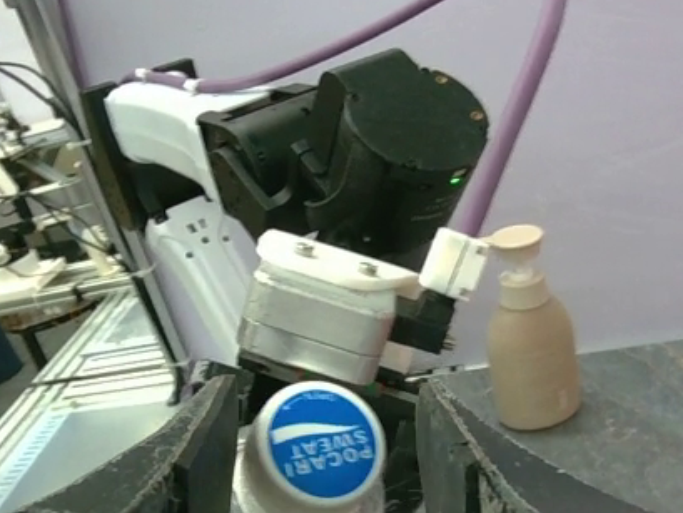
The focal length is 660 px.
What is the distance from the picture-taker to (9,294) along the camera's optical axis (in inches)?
52.49

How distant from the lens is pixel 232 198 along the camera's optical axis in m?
0.34

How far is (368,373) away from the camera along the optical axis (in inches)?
7.23

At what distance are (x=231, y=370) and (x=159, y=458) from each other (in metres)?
0.14

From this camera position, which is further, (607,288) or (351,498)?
(607,288)

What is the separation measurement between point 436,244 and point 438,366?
0.66 m

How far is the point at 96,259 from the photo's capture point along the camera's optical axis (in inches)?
55.08

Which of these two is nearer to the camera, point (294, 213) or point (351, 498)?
point (351, 498)

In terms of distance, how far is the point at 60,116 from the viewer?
759mm

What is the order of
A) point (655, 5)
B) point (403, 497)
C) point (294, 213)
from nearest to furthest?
point (403, 497), point (294, 213), point (655, 5)

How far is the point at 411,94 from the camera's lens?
254 millimetres

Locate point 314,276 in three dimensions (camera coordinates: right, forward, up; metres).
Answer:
(-0.008, 0.185, -0.006)

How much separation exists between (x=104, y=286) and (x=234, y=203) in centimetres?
106.1

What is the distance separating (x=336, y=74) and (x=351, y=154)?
0.03 meters

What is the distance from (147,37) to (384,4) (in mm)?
264

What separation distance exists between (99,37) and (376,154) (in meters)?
0.62

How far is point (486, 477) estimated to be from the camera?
0.289 feet

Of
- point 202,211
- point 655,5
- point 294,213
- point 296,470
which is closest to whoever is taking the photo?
point 296,470

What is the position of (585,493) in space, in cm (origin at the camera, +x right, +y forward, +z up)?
(3.2, 8.3, -3.1)

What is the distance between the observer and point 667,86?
27.58 inches

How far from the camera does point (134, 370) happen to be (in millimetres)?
981

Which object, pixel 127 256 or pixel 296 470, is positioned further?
pixel 127 256

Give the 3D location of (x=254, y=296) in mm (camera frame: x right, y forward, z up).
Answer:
(-25, 186, -12)
